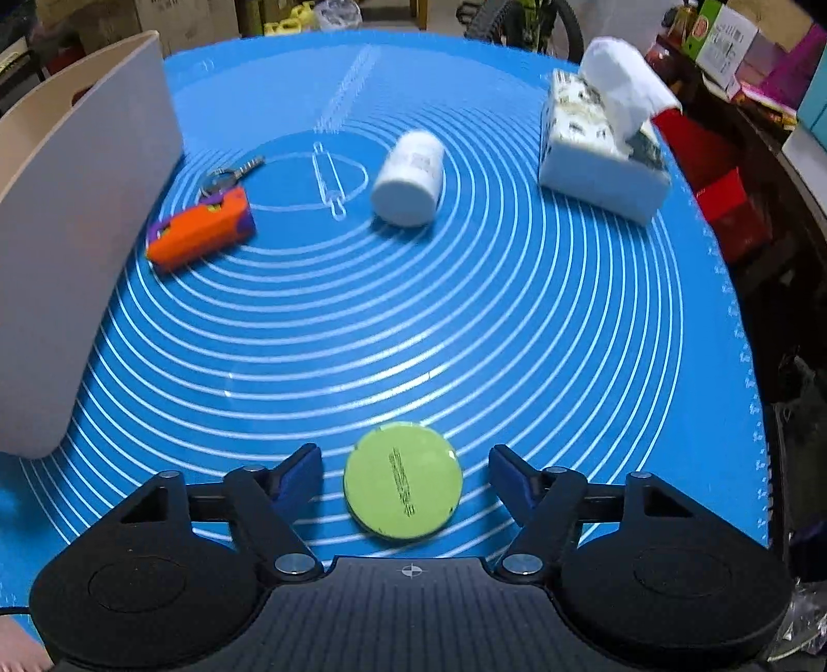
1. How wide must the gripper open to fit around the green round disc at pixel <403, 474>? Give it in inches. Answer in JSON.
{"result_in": 1.9}
